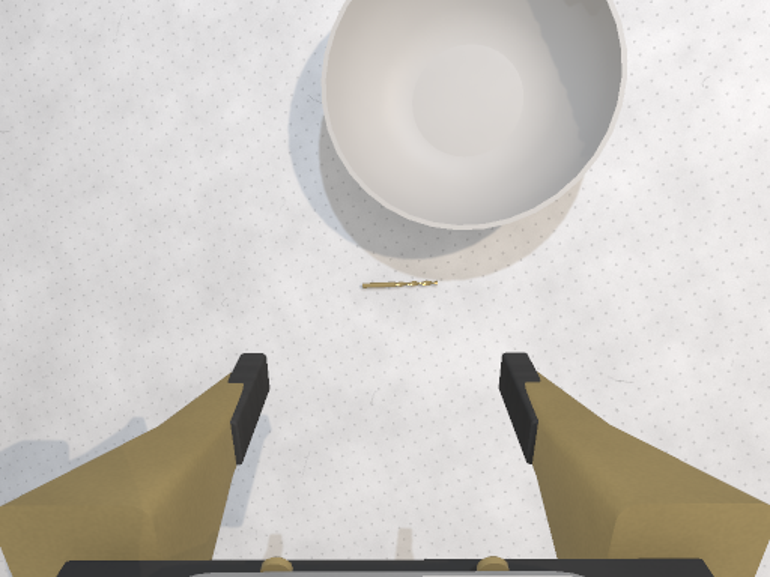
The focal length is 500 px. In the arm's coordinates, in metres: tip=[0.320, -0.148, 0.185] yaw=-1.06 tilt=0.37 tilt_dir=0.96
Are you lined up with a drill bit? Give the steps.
Drill bit: at (397, 284)
Where the gripper would land: (431, 307)
Offset right in the picture ≈ -0.024 m
Offset up in the picture ≈ 0.016 m
Picture right, in the arm's axes = (cos(yaw), sin(yaw)) = (cos(-1.06), sin(-1.06)) = (0.489, -0.872)
Picture up, in the arm's axes = (-sin(yaw), cos(yaw)) = (0.872, 0.489)
Move = offset right * picture right + offset up * picture up = -0.024 * (0.489, -0.872) + 0.016 * (0.872, 0.489) = (0.002, 0.029) m
Goal = tip + move = (0.320, -0.148) + (0.002, 0.029) = (0.322, -0.119) m
Distance to move = sqrt(0.002^2 + 0.029^2) = 0.029 m
Lined up (within 0.02 m)? 0.029 >= 0.02, so no
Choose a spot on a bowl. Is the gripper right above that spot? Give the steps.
Bowl: at (472, 102)
Where the gripper would land: (431, 307)
Offset right in the picture ≈ 0.028 m
Offset up in the picture ≈ 0.140 m
Picture right, in the arm's axes = (cos(yaw), sin(yaw)) = (cos(-1.06), sin(-1.06)) = (0.489, -0.872)
Picture up, in the arm's axes = (-sin(yaw), cos(yaw)) = (0.872, 0.489)
Move = offset right * picture right + offset up * picture up = 0.028 * (0.489, -0.872) + 0.140 * (0.872, 0.489) = (0.136, 0.044) m
Goal = tip + move = (0.320, -0.148) + (0.136, 0.044) = (0.456, -0.104) m
Distance to move = sqrt(0.136^2 + 0.044^2) = 0.143 m
Lined up (within 0.02 m)? 0.143 >= 0.02, so no
